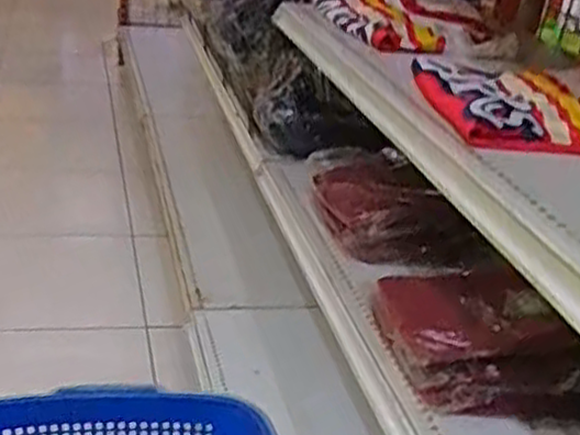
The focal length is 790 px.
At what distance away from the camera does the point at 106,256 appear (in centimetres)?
205.2

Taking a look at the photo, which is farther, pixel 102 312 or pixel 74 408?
pixel 102 312

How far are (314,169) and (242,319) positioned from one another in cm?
33.2

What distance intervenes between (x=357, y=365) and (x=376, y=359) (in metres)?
0.032

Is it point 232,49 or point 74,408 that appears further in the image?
point 232,49

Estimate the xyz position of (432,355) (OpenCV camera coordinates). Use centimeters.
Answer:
(13.1, 12.8, 72.5)

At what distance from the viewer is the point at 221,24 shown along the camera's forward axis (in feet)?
5.780

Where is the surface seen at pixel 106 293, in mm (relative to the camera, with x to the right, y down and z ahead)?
(-495, 205, 2076)

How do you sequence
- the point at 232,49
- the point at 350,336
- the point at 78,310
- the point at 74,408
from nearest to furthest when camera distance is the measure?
the point at 74,408 → the point at 350,336 → the point at 232,49 → the point at 78,310

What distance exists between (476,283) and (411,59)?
0.250 metres

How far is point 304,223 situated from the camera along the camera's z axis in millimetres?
1155

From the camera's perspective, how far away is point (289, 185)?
4.074 feet

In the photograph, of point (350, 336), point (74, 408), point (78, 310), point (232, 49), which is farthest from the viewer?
point (78, 310)

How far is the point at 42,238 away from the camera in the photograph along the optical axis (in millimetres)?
1995

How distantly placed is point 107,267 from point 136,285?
3.64 inches

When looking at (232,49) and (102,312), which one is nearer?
(232,49)

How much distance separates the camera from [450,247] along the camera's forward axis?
0.977m

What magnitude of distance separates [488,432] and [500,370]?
5.8 cm

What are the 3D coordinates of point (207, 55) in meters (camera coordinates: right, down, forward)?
(-0.203, -0.386, 1.949)

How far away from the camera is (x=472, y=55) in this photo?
38.08 inches

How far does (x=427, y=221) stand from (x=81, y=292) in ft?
4.313

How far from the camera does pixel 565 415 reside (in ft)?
2.390

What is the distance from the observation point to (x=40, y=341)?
5.200 ft
